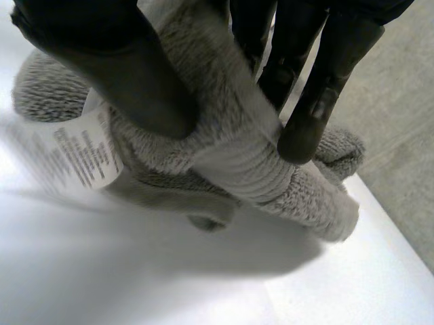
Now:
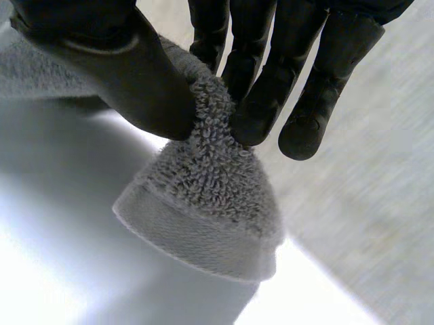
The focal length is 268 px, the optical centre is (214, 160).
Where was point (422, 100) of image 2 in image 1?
out of view
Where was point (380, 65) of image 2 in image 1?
out of view
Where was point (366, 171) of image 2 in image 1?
out of view
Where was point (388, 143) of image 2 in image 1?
out of view
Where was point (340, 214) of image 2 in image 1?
out of view
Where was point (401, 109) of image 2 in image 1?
out of view
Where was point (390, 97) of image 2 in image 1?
out of view
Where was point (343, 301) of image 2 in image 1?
out of view
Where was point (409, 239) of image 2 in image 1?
out of view
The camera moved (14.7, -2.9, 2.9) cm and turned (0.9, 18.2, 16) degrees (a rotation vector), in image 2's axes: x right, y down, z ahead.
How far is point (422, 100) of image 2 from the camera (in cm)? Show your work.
Match in image 1: out of view, so can't triangulate
Estimated depth ≈ 50.1 cm
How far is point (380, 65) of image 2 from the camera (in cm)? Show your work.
Match in image 1: out of view, so can't triangulate
Estimated depth ≈ 53.3 cm
